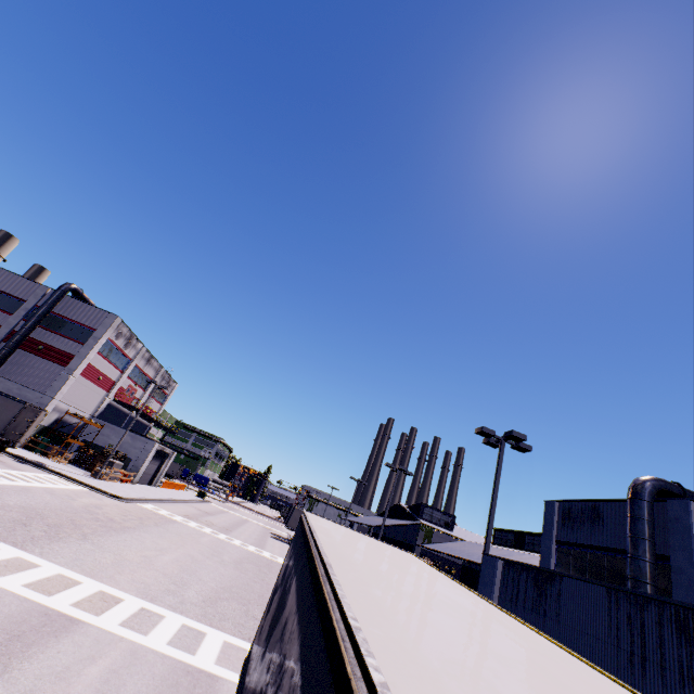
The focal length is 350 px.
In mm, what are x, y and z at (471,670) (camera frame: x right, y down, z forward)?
(630, 1643, 1762)

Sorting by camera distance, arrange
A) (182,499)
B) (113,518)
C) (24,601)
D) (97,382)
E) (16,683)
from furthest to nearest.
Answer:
1. (182,499)
2. (97,382)
3. (113,518)
4. (24,601)
5. (16,683)

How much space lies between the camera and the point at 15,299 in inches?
1457

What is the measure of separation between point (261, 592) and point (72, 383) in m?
30.4

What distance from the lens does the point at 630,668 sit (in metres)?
7.34

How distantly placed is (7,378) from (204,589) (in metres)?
33.3

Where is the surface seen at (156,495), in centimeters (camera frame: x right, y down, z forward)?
(-2108, 1640, 3844)

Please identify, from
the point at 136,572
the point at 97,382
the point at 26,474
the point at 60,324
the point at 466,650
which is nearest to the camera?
the point at 466,650

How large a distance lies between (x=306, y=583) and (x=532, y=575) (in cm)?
1086

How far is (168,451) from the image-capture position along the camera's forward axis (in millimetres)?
46188

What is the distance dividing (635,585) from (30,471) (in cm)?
3634

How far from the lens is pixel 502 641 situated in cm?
273

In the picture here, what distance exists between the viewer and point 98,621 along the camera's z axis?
9094 mm

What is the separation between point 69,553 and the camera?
1287 centimetres

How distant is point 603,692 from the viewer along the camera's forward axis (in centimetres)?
243

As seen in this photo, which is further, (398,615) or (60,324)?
(60,324)

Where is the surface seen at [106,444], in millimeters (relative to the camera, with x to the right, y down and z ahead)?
(-27709, 11196, 40031)

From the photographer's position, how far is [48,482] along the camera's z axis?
23703mm

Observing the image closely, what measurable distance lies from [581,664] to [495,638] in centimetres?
117

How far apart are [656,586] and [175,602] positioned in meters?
19.0

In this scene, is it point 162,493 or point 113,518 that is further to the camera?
point 162,493

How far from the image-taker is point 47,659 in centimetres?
698

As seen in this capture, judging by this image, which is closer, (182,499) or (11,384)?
(11,384)
